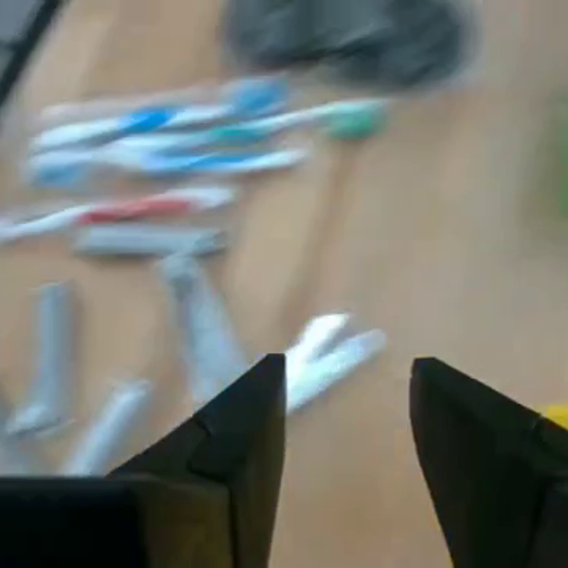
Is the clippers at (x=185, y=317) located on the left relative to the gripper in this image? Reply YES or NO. YES
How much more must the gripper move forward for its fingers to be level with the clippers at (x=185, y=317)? In the pointing direction, the distance still to close between the jaws and the clippers at (x=185, y=317) is 14.8cm.
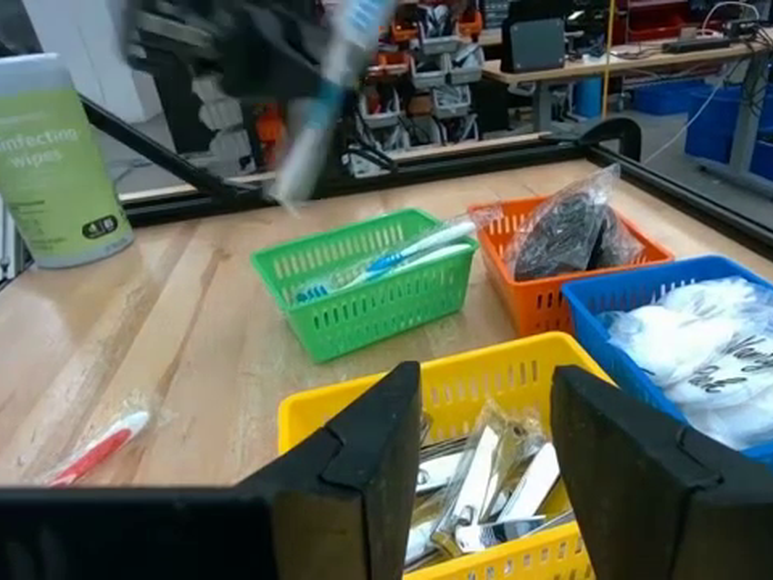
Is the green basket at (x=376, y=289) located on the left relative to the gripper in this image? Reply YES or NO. YES
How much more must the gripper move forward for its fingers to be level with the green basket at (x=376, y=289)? In the pointing direction, the distance still to close between the jaws and the green basket at (x=376, y=289) is 25.4cm.
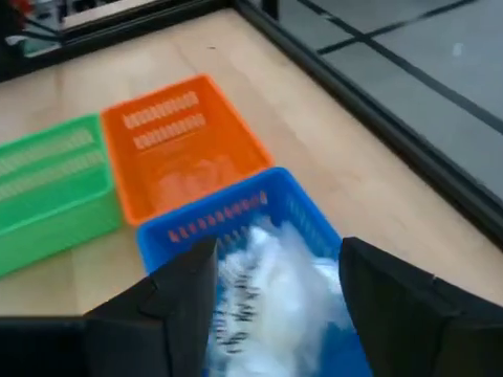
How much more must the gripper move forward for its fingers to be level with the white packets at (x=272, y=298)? In the pointing direction, the distance still to close between the jaws and the white packets at (x=272, y=298) is 5.8cm.
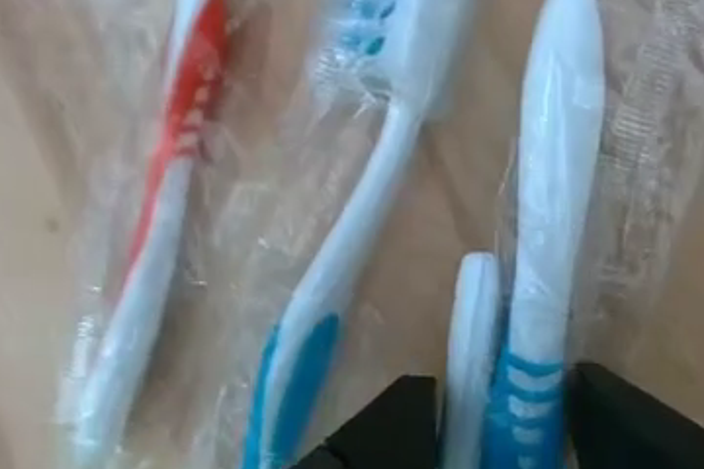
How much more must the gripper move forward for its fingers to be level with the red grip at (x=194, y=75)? In the pointing direction, the distance still to close between the jaws and the red grip at (x=194, y=75) is 2.5cm.
